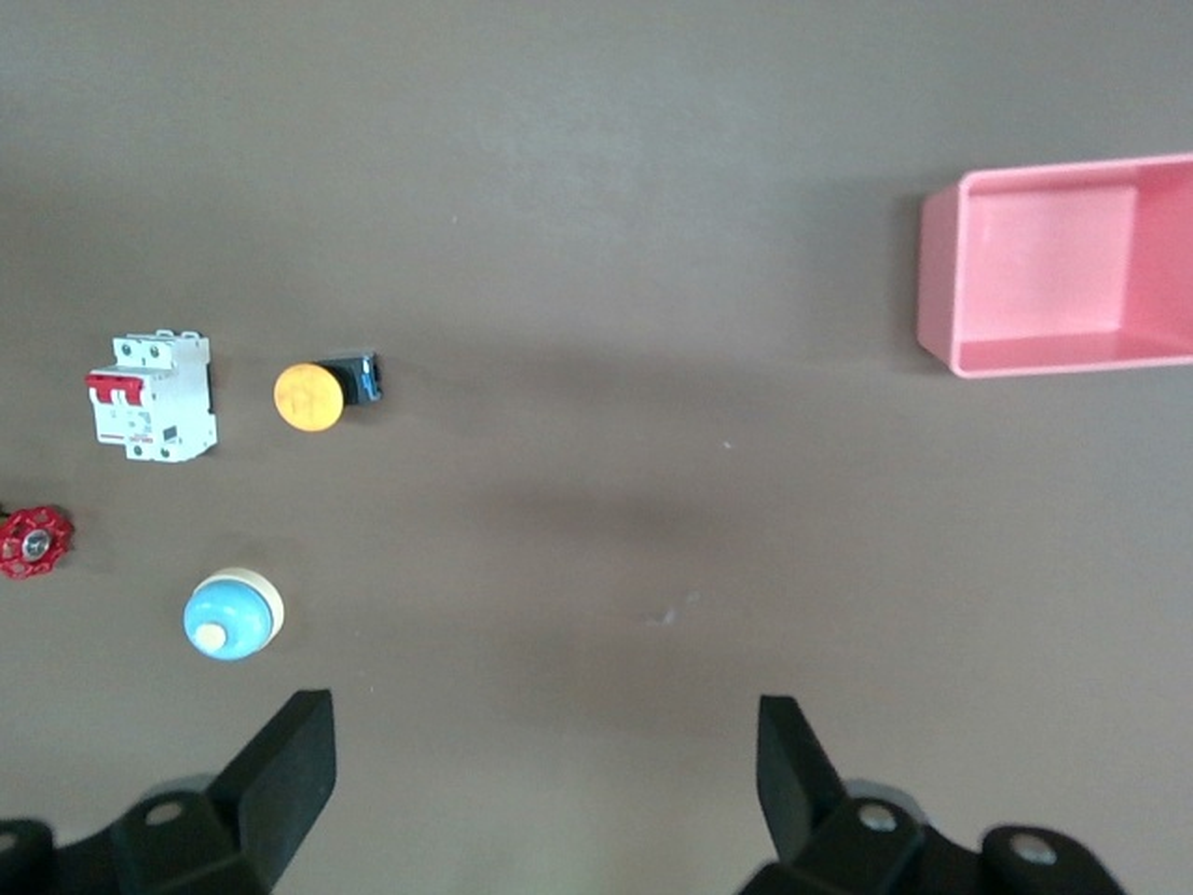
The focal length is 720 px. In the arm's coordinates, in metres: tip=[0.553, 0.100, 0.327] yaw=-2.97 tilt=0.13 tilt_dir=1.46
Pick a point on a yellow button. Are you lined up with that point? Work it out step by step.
Yellow button: at (308, 396)
Where the gripper would land: (598, 420)
Gap right in the image ≈ -0.162 m
Gap up in the image ≈ 0.031 m
Image right, in the arm's axes = (cos(yaw), sin(yaw)) = (cos(-2.97), sin(-2.97)) = (-0.985, -0.171)
Image up, in the arm's axes = (-sin(yaw), cos(yaw)) = (0.171, -0.985)
Move = gap right * image right + gap up * image up = -0.162 * (-0.985, -0.171) + 0.031 * (0.171, -0.985) = (0.165, -0.003) m
Goal = tip + move = (0.553, 0.100) + (0.165, -0.003) = (0.718, 0.097) m
Distance to move = sqrt(0.165^2 + (-0.003)^2) = 0.165 m
Lined up (within 0.02 m)? 0.165 >= 0.02, so no
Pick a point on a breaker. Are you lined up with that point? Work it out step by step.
Breaker: at (151, 399)
Where the gripper would land: (598, 420)
Gap right in the image ≈ -0.263 m
Gap up in the image ≈ 0.027 m
Image right, in the arm's axes = (cos(yaw), sin(yaw)) = (cos(-2.97), sin(-2.97)) = (-0.985, -0.171)
Image up, in the arm's axes = (-sin(yaw), cos(yaw)) = (0.171, -0.985)
Move = gap right * image right + gap up * image up = -0.263 * (-0.985, -0.171) + 0.027 * (0.171, -0.985) = (0.264, 0.018) m
Goal = tip + move = (0.553, 0.100) + (0.264, 0.018) = (0.817, 0.118) m
Distance to move = sqrt(0.264^2 + 0.018^2) = 0.265 m
Lined up (within 0.02 m)? 0.265 >= 0.02, so no
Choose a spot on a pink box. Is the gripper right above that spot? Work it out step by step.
Pink box: at (1057, 265)
Where the gripper would land: (598, 420)
Gap right in the image ≈ 0.289 m
Gap up in the image ≈ 0.098 m
Image right, in the arm's axes = (cos(yaw), sin(yaw)) = (cos(-2.97), sin(-2.97)) = (-0.985, -0.171)
Image up, in the arm's axes = (-sin(yaw), cos(yaw)) = (0.171, -0.985)
Move = gap right * image right + gap up * image up = 0.289 * (-0.985, -0.171) + 0.098 * (0.171, -0.985) = (-0.268, -0.146) m
Goal = tip + move = (0.553, 0.100) + (-0.268, -0.146) = (0.285, -0.046) m
Distance to move = sqrt((-0.268)^2 + (-0.146)^2) = 0.305 m
Lined up (within 0.02 m)? 0.305 >= 0.02, so no
